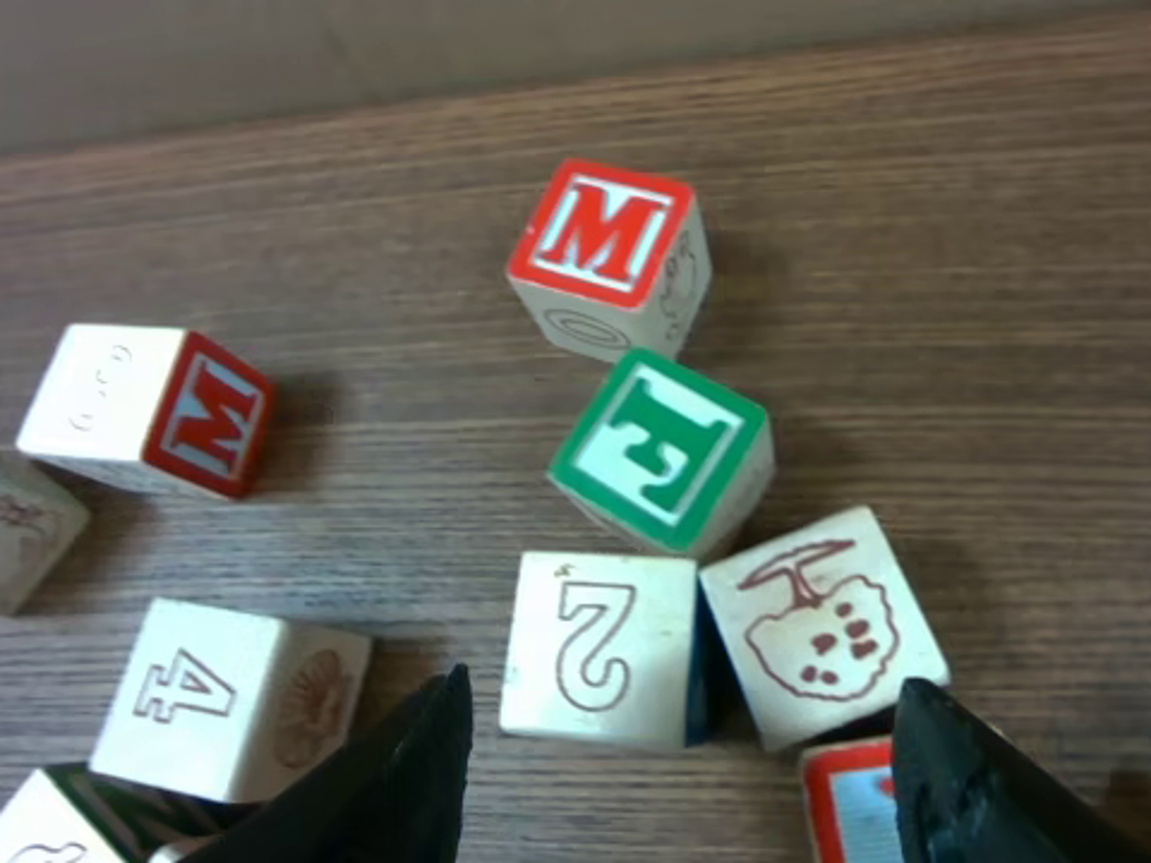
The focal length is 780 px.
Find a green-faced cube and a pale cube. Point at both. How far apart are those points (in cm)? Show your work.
Green-faced cube: at (665, 463), depth ≈ 13.7 cm
Pale cube: at (243, 682), depth ≈ 13.2 cm
Offset across the image ≈ 8.1 cm
Depth offset = 13.7 - 13.2 = 0.5 cm
Total distance = √(offset across the image² + depth offset²) = √(8.1² + 0.5²) = 8.1 cm
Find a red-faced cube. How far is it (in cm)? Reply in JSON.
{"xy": [610, 260], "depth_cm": 15.3}
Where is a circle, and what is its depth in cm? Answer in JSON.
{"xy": [583, 327], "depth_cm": 16.5}
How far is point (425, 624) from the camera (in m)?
0.163
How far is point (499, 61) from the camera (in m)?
0.208
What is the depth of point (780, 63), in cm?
20.5
